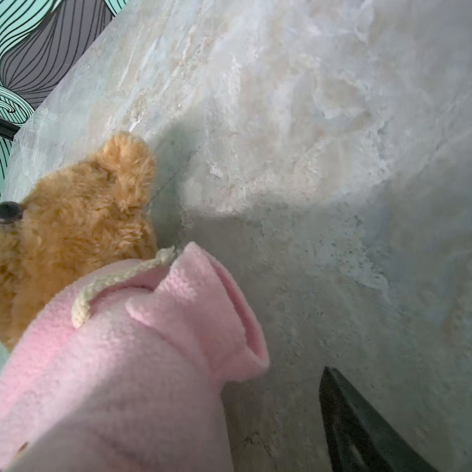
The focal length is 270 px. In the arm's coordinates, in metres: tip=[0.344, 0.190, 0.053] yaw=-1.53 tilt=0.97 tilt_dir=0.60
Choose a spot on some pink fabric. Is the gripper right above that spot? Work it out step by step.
Pink fabric: at (104, 388)
Going straight down, the gripper lands at: (286, 365)
Offset right in the image: about -0.017 m
Offset up in the image: about 0.003 m
Image right, in the arm's axes = (cos(yaw), sin(yaw)) = (cos(-1.53), sin(-1.53)) = (0.041, -0.999)
Image up, in the arm's axes = (-sin(yaw), cos(yaw)) = (0.999, 0.041)
Move = offset right * image right + offset up * image up = -0.017 * (0.041, -0.999) + 0.003 * (0.999, 0.041) = (0.002, 0.017) m
New position = tip + move = (0.344, 0.190) + (0.002, 0.017) = (0.346, 0.207) m
Distance to move = sqrt(0.002^2 + 0.017^2) = 0.017 m
Lined up (within 0.02 m)? 0.017 < 0.02, so yes
